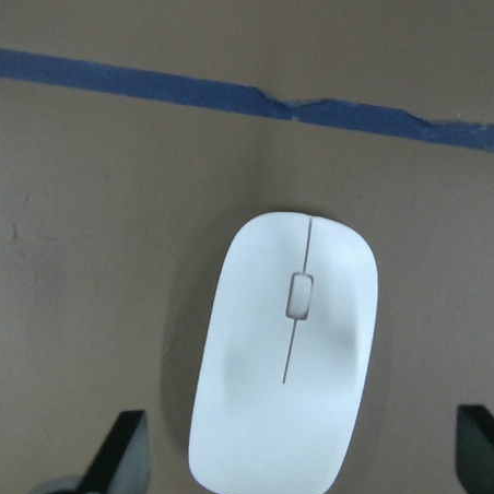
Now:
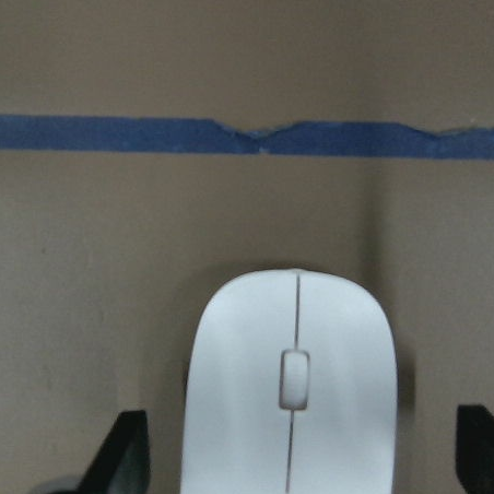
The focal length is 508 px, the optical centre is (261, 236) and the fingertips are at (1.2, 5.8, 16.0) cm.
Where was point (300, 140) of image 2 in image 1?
[324, 113]
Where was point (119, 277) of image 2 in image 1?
[166, 205]
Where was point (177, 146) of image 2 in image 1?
[227, 106]
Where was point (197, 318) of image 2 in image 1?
[227, 242]
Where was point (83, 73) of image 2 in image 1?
[159, 37]
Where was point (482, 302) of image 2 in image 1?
[448, 259]
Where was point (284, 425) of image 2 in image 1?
[288, 329]
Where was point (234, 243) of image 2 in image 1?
[262, 188]
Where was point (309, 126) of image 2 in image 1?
[333, 103]
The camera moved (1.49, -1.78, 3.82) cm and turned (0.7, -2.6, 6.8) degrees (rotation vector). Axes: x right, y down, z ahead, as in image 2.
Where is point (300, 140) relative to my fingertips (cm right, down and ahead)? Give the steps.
Match in image 1: (324, 113)
Lens distortion: small
Without the rotation = (324, 113) rotated by (-0.7, 2.6, -6.8) degrees = (333, 111)
Disparity in x = 333 - 300 = 33 px
Pixels from centre = 333 - 261 = 72 px
Depth = (focal length × move right - pixels from centre × move ahead) / disparity = (508 × 1.49 - 72 × 3.82) / 33 = (756.92 - 275.04) / 33 = 481.88 / 33 = 14.6 cm
Right of the camera = (x - centre x) × depth / focal length = (300 - 261) × 14.6 / 508 = 1.1 cm
Down from the camera = (y - centre y) × depth / focal length = (140 - 236) × 14.6 / 508 = -2.8 cm
Offset = (right, down, depth) - fingertips = (1.1, -2.8, 14.6) - (1.2, 5.8, 16.0) = (-0.1, -8.6, -1.4) cm
Between the fingers? no
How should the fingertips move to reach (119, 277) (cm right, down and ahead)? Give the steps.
Match in image 1: (166, 205)
Lens distortion: small
Without the rotation = (166, 205) rotated by (-0.7, 2.6, -6.8) degrees = (187, 221)
Disparity in x = 187 - 119 = 68 px
Pixels from centre = 187 - 261 = -74 px
Depth = (focal length × move right - pixels from centre × move ahead) / disparity = (508 × 1.49 - (-74) × 3.82) / 68 = (756.92 - (-282.68)) / 68 = 1039.6 / 68 = 15.3 cm
Right of the camera = (x - centre x) × depth / focal length = (119 - 261) × 15.3 / 508 = -4.3 cm
Down from the camera = (y - centre y) × depth / focal length = (277 - 236) × 15.3 / 508 = 1.2 cm
Offset = (right, down, depth) - fingertips = (-4.3, 1.2, 15.3) - (1.2, 5.8, 16.0) = (-5.5, -4.6, -0.7) cm
Between the fingers? no
